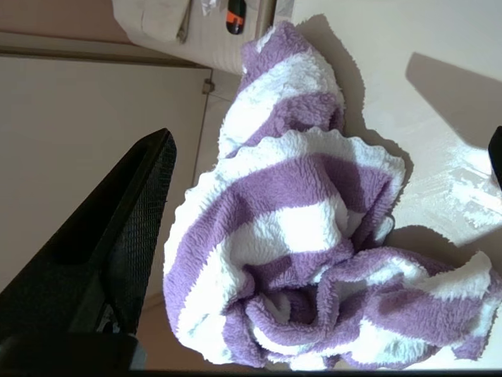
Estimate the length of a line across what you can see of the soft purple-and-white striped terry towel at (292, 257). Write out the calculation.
Physical size ≈ 15.6 cm
Endpoints: (186, 345), (403, 166)
Apparent size = sqrt((403 - 186)^2 + (345 - 166)^2) = 281 px
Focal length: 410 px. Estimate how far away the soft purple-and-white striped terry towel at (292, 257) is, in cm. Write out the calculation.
Depth = focal length * physical size / apparent size = 410 * 15.6 / 281 = 22.8 cm
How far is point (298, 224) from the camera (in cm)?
21.9
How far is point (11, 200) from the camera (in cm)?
112.8
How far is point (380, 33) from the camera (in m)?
0.233
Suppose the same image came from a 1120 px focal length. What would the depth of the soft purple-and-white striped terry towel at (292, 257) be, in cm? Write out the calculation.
Depth = focal length * physical size / apparent size = 1120 * 15.6 / 281 = 62.2 cm
